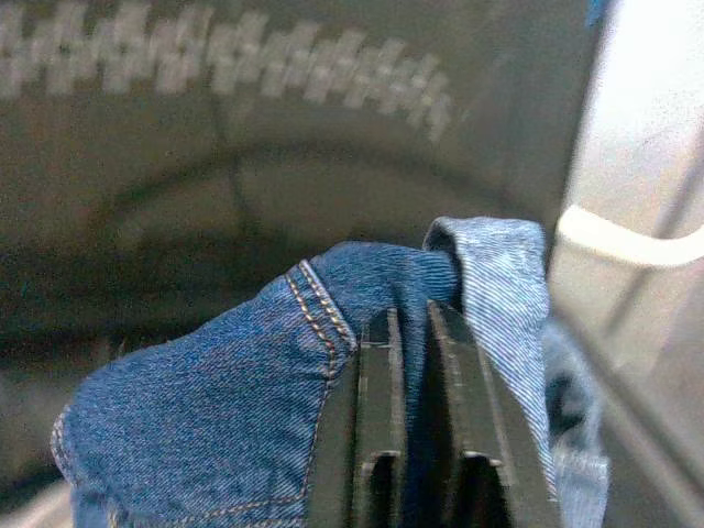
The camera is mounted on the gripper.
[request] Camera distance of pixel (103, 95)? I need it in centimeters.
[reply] Depth: 19.9 centimeters.
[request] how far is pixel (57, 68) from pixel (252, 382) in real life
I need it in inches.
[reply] Looks like 6.7 inches.
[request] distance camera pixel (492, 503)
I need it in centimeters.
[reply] It's about 6.4 centimeters away.
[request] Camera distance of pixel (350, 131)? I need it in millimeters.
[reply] About 225 millimeters.
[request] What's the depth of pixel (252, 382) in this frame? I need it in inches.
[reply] It's 4.6 inches away.
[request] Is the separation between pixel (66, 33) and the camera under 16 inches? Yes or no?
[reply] Yes.
